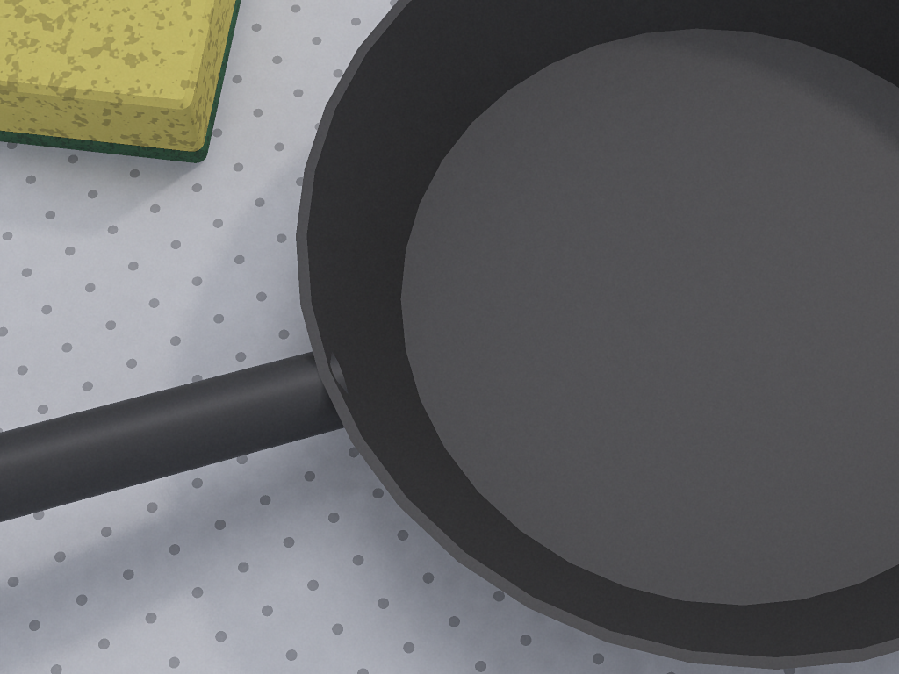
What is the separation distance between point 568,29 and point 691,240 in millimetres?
78

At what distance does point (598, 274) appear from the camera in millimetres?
501

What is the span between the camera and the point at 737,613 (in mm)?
451

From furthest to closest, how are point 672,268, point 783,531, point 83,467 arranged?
point 672,268 > point 783,531 > point 83,467

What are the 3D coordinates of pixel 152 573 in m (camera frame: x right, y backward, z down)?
(-0.082, -0.470, 0.065)

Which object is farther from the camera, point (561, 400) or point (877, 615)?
point (561, 400)

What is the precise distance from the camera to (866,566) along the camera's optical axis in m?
0.464

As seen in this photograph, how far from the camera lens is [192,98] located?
0.495 metres

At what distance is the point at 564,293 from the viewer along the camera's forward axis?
499 mm

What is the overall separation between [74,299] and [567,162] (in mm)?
154

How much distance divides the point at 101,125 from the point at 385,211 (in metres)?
0.090

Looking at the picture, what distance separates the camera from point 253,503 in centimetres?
47.8

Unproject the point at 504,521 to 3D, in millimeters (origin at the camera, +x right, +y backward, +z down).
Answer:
(15, -467, 51)

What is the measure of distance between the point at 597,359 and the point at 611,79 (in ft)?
0.312

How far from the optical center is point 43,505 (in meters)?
0.427

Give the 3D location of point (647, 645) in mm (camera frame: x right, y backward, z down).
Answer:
(48, -415, 75)

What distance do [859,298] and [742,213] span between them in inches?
1.69

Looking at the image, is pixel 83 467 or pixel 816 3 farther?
pixel 816 3

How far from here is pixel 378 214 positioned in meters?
0.494

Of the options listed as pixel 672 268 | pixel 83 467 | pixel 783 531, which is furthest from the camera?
pixel 672 268

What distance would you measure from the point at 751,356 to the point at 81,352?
0.640 feet

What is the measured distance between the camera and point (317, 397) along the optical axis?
1.455ft
